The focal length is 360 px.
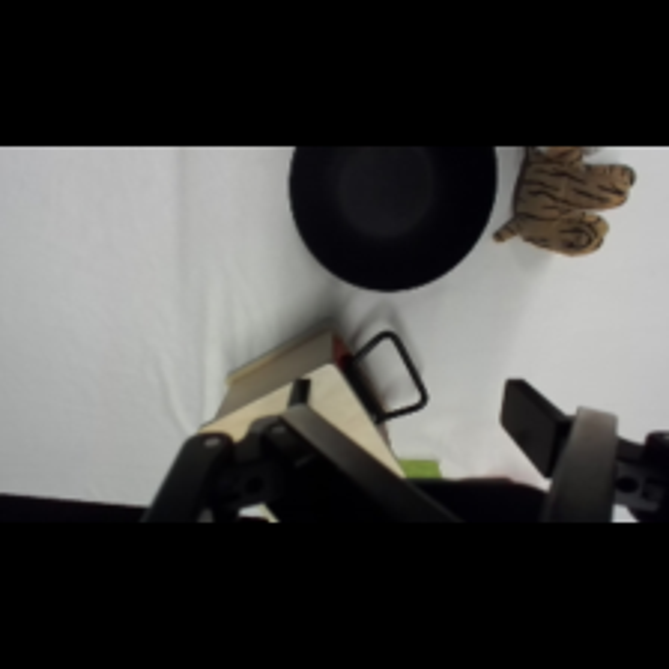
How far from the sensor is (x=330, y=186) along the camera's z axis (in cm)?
35.7

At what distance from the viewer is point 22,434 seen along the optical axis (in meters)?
0.48

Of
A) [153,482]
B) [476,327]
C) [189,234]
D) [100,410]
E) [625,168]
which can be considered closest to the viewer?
[625,168]

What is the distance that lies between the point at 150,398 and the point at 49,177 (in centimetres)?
26.1

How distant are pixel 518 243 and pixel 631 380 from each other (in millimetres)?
236

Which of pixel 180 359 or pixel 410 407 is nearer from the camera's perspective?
pixel 410 407

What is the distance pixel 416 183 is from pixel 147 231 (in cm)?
28.1

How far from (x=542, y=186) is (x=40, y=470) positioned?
696 millimetres

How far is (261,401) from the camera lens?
330 millimetres

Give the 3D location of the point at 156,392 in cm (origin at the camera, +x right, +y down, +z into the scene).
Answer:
(-22.4, 6.8, 45.3)

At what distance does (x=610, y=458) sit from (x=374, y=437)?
0.28 meters

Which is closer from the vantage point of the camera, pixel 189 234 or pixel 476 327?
pixel 189 234

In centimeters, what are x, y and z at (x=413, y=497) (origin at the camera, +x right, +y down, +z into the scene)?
(1.6, 3.2, 7.3)

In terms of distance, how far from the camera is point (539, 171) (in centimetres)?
32.1

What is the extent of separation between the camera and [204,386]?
449mm

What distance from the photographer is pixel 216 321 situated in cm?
41.6

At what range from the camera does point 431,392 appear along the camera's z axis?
45.4 cm

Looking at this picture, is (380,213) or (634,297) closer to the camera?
(380,213)

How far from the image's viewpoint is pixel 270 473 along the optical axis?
0.10 metres

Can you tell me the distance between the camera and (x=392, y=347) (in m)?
0.43

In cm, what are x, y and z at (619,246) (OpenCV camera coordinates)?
(30.2, -9.9, 38.5)

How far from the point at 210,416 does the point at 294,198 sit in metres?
0.29

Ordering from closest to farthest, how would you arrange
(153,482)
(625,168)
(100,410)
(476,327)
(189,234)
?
1. (625,168)
2. (189,234)
3. (476,327)
4. (100,410)
5. (153,482)
